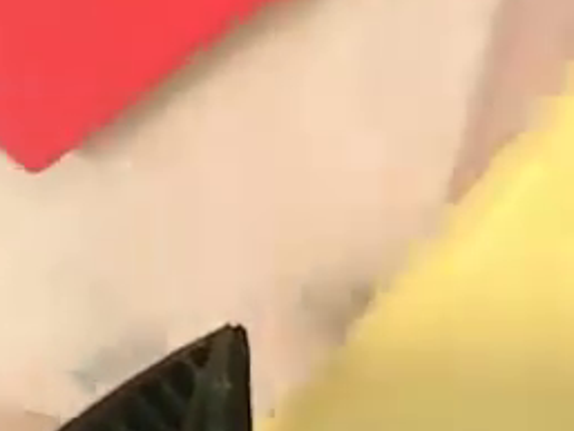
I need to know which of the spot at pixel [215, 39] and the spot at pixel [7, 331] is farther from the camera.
the spot at pixel [7, 331]
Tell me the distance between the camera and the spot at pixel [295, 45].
127 millimeters
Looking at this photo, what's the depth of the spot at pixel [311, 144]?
134 millimeters
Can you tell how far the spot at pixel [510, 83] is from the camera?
122 millimeters
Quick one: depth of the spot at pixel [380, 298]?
141 millimeters
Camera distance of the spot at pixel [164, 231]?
145 millimeters
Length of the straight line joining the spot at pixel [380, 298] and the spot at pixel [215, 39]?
43 millimeters
